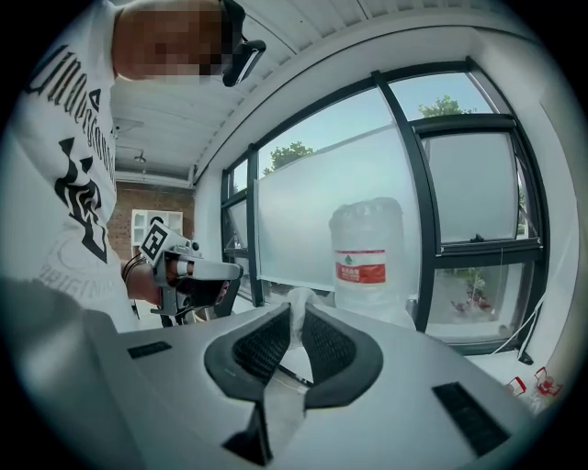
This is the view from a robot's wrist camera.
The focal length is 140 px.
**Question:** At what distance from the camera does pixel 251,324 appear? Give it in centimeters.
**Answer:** It's roughly 7.0 centimeters from the lens.

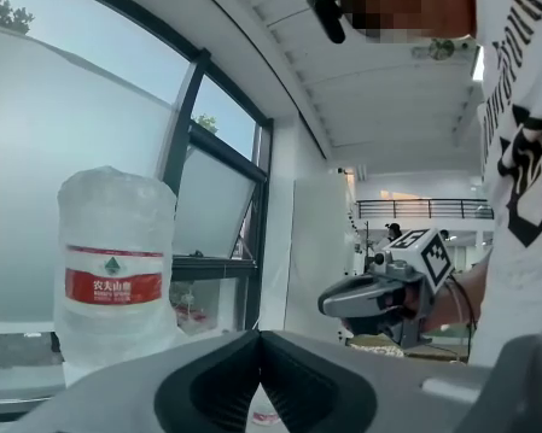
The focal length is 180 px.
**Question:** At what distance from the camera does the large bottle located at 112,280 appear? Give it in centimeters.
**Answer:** It's roughly 24.2 centimeters from the lens.

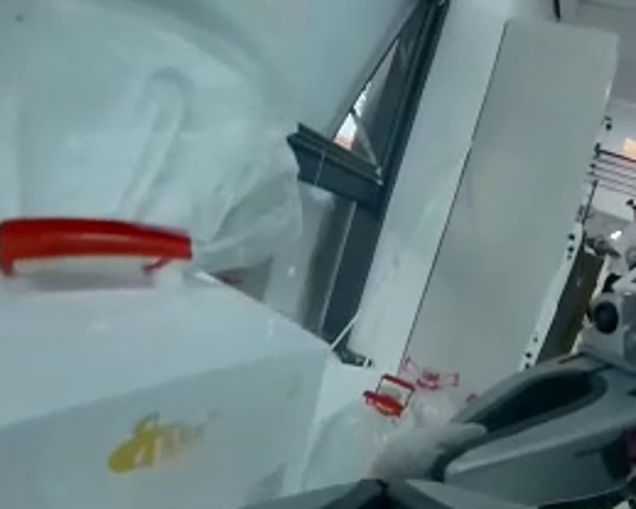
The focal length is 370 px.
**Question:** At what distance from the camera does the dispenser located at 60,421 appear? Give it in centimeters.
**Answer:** It's roughly 12.7 centimeters from the lens.

